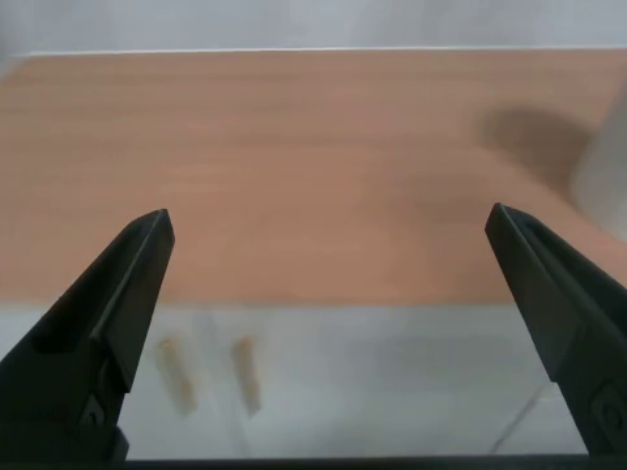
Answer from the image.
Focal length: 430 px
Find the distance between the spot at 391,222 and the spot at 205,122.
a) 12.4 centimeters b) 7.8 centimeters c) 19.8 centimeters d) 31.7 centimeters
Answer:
d
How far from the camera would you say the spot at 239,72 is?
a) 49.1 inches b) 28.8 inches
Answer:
b
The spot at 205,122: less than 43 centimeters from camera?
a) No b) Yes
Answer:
a
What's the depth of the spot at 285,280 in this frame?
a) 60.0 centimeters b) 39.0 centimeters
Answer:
b
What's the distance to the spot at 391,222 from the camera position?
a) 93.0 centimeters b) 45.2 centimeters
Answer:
b
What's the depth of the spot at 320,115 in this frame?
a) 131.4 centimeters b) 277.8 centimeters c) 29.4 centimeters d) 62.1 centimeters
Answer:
d
